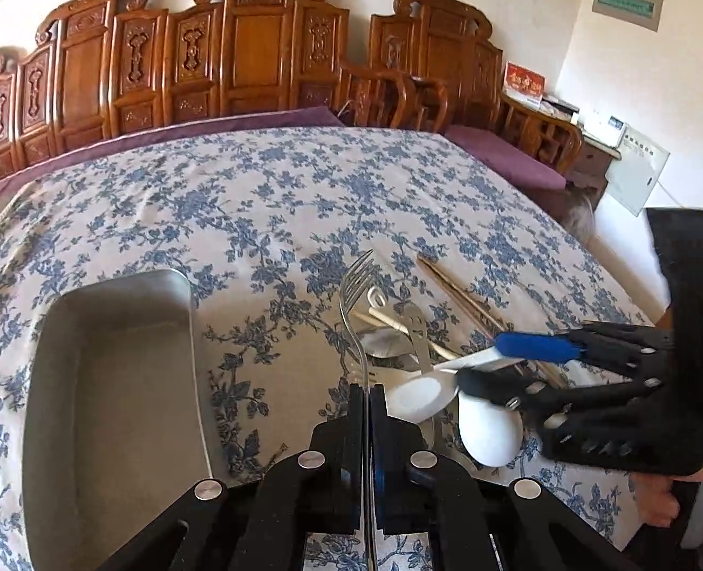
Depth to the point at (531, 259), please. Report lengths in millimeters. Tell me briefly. In this image, the depth of the point at (531, 259) is roughly 386mm.
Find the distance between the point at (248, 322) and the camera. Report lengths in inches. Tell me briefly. Seen from the camera, the point at (248, 322) lies at a depth of 10.0in.
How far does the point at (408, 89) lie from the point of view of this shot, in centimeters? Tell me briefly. The point at (408, 89) has a depth from the camera of 72.8cm.
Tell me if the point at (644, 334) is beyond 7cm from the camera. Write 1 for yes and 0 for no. 1
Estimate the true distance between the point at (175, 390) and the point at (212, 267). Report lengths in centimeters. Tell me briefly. The distance of the point at (175, 390) from the point at (212, 267) is about 13.2cm.
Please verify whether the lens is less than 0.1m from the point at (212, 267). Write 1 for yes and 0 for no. 0
